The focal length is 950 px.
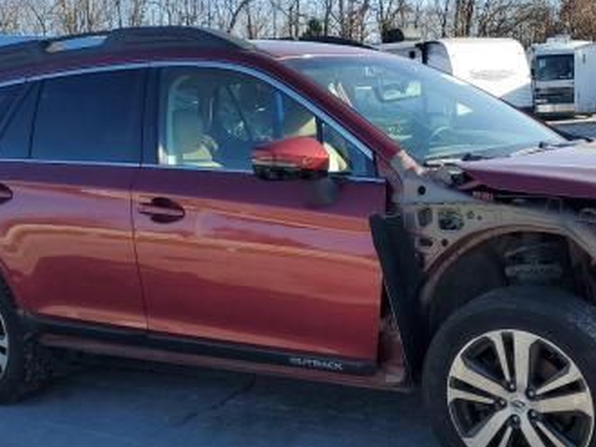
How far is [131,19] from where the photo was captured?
7258 centimetres

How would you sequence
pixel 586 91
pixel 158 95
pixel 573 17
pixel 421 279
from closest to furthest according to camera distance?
pixel 421 279 < pixel 158 95 < pixel 586 91 < pixel 573 17

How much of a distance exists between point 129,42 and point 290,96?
110 centimetres

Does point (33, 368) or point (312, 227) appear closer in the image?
point (312, 227)

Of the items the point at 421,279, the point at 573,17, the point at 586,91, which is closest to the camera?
the point at 421,279

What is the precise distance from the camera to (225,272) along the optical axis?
169 inches

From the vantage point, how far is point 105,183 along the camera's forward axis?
4.73 metres

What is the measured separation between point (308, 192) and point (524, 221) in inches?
37.2

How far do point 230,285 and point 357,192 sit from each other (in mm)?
769

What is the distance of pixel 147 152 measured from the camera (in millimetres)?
4662

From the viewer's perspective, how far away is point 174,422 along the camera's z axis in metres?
4.88

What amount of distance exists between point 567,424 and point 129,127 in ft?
8.44

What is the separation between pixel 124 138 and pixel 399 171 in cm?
158

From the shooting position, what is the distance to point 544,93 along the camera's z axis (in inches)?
1198

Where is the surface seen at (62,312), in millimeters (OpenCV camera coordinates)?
(-1206, 461, 5029)

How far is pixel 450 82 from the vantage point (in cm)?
510

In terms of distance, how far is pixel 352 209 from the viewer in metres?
3.88

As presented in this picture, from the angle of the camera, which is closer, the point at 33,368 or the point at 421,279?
the point at 421,279

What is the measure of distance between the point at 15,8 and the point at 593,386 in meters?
76.4

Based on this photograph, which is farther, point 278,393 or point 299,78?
point 278,393

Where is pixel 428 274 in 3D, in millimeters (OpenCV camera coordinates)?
(530, 206, 3816)

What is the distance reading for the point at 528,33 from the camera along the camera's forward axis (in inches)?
2527

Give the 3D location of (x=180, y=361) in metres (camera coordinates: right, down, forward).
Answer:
(-0.56, 0.66, 4.61)
